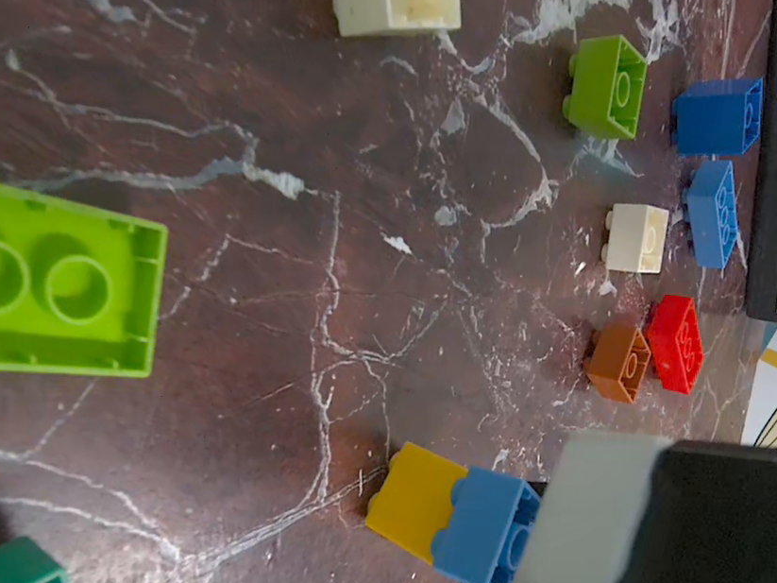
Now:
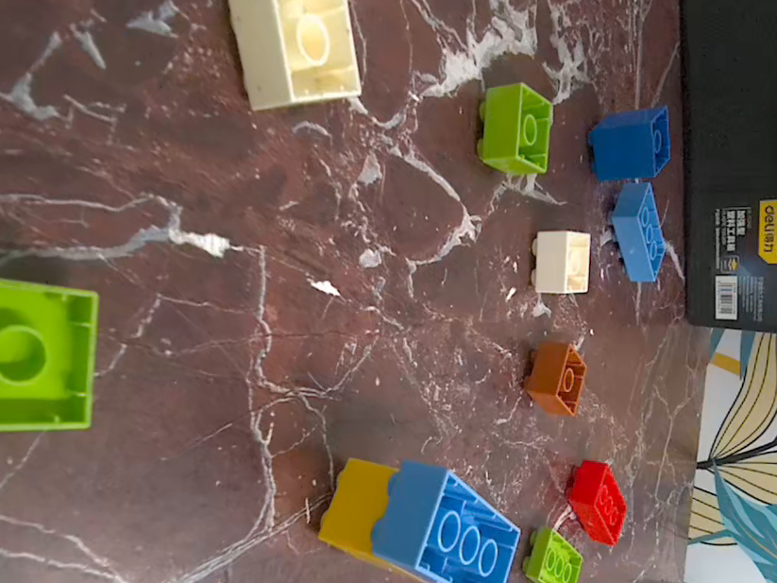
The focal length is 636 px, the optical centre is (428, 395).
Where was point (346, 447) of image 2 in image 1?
[404, 419]
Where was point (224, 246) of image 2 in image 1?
[298, 187]
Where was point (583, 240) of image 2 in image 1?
[661, 217]
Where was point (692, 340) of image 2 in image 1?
[746, 333]
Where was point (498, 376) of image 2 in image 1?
[560, 355]
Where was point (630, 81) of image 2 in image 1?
[718, 49]
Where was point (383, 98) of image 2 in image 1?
[474, 39]
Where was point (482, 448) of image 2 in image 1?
[536, 430]
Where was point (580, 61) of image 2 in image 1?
[672, 21]
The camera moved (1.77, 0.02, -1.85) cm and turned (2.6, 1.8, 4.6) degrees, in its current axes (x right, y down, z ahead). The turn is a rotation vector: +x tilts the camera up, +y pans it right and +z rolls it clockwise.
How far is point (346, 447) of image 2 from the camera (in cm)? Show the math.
In image 1: (404, 419)
Lens distortion: small
Without the rotation = (404, 419) rotated by (-2.6, -1.8, -4.6) degrees = (387, 451)
Shift in x = 387 - 346 = 41 px
Pixels from centre = 387 - 428 = -41 px
Depth = (focal length * move right - pixels from centre * move ahead) / shift = (636 * 1.77 - (-41) * (-1.85)) / 41 = (1125.72 - 75.85) / 41 = 1049.87 / 41 = 25.6 cm
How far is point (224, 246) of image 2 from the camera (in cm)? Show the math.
In image 1: (298, 187)
Lens distortion: small, but non-square pixels can throw off triangulation
Depth: about 20.1 cm
